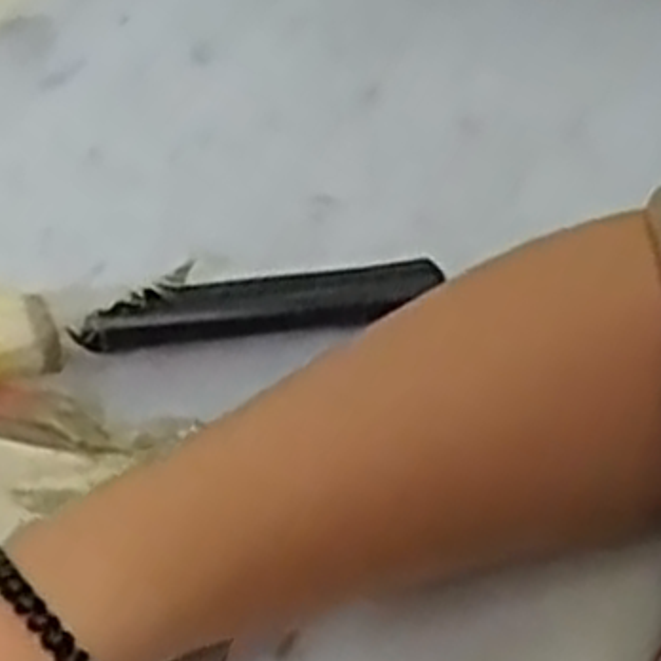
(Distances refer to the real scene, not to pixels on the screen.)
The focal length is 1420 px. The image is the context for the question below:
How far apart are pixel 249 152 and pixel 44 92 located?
8.0cm

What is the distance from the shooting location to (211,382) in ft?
1.43

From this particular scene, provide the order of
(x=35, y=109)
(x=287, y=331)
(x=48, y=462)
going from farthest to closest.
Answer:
(x=35, y=109)
(x=287, y=331)
(x=48, y=462)

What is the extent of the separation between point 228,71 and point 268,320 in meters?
0.12

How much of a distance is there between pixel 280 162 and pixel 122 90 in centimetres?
6.5

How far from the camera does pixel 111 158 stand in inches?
19.29

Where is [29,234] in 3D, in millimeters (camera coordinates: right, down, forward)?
(-102, -32, 477)

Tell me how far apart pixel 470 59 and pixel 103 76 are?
0.14m

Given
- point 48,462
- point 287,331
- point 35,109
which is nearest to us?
point 48,462

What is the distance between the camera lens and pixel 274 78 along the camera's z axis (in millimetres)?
511

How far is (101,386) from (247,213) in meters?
0.09

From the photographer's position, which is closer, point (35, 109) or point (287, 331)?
point (287, 331)

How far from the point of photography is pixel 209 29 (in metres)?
0.52

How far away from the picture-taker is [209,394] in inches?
17.16

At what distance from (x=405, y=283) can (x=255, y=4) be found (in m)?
0.15

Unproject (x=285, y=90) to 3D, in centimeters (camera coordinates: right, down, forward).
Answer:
(-1.6, -8.6, 50.8)

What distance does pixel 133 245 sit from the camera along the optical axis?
0.47 metres

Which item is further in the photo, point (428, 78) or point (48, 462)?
point (428, 78)

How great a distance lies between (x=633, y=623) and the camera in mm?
388

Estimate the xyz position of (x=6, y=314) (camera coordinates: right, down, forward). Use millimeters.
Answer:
(-95, -5, 411)

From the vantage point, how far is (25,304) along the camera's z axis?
41.2cm

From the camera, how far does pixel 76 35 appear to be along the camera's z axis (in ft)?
1.69
